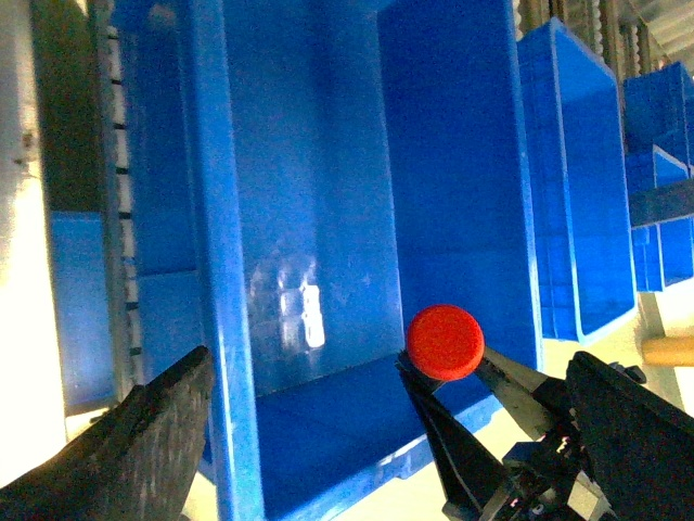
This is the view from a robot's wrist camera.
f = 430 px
- sideways offset of the box at pixel (227, 326) from fingertips: left: 62mm
- fingertip plane to the box at pixel (227, 326): 77mm
